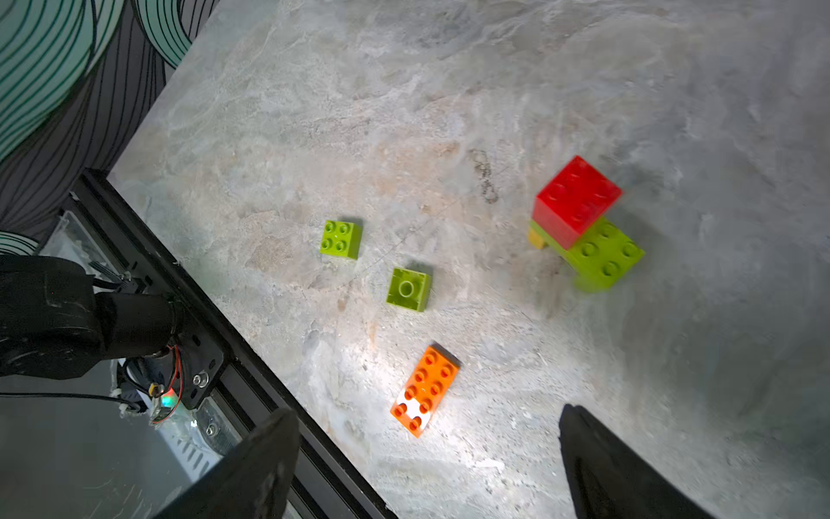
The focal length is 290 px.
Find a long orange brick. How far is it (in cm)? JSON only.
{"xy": [426, 390], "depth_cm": 24.8}
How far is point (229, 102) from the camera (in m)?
0.380
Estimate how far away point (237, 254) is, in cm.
33.5
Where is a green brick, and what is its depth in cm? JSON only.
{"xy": [407, 290], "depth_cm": 26.1}
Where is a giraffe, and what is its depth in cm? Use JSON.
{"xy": [579, 220], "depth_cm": 15.4}
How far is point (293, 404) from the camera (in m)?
0.288
